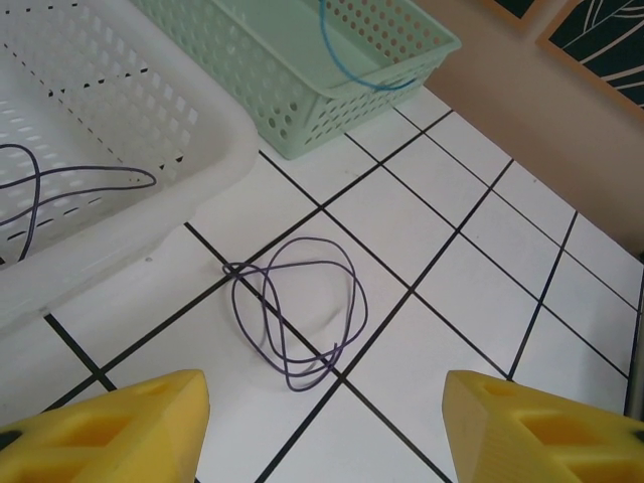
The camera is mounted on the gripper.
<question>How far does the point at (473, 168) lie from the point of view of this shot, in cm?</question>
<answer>45.7 centimetres.</answer>
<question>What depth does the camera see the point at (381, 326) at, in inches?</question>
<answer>11.5 inches.</answer>
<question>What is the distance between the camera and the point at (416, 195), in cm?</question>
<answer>39.4 centimetres.</answer>
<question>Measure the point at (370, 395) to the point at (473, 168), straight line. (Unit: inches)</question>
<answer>12.1 inches.</answer>
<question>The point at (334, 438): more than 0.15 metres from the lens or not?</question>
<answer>Yes.</answer>
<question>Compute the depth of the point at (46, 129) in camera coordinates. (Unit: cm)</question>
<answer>27.6 centimetres.</answer>
